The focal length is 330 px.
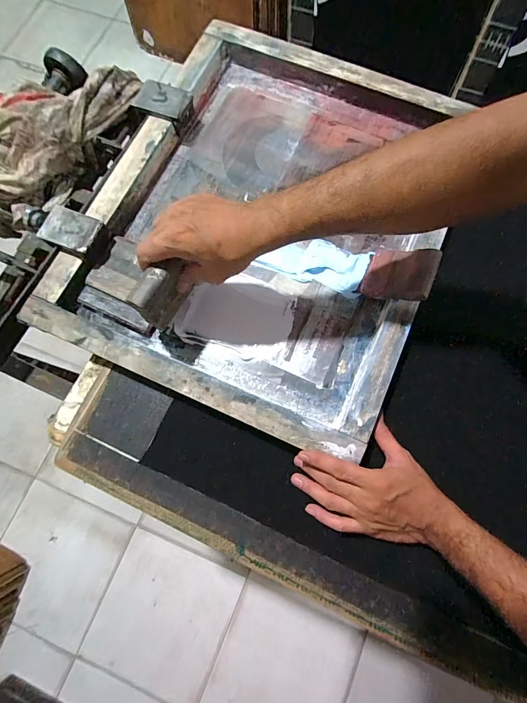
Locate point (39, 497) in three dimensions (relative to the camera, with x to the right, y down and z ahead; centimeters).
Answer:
(-74.5, 49.7, 116.3)

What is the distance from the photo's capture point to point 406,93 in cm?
50.5

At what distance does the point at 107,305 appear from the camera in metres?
0.472

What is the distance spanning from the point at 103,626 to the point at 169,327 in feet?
3.734

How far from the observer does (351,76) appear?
1.720 feet

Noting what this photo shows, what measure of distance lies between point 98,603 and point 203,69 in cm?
140.5

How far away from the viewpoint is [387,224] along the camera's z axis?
1.015 ft

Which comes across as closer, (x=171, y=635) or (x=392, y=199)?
(x=392, y=199)

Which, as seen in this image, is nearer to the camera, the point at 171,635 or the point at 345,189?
the point at 345,189

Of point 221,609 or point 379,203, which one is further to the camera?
point 221,609

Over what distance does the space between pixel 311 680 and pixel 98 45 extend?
281.2 cm

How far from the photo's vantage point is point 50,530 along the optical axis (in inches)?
44.47

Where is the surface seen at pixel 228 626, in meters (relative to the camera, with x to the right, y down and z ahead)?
(-0.101, 0.864, 1.018)

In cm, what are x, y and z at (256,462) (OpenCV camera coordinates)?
(-0.5, 14.3, 42.1)

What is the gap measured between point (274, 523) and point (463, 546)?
20.4cm

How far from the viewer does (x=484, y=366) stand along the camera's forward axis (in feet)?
1.777

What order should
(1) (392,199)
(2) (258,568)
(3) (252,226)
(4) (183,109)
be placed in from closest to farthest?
(1) (392,199), (3) (252,226), (2) (258,568), (4) (183,109)

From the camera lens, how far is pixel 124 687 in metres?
1.000

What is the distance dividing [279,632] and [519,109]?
1352 mm

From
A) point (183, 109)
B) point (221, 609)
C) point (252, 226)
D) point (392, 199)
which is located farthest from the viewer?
point (221, 609)

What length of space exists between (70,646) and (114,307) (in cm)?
121.2

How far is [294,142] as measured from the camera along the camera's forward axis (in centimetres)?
53.9

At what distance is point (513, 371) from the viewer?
0.519 metres
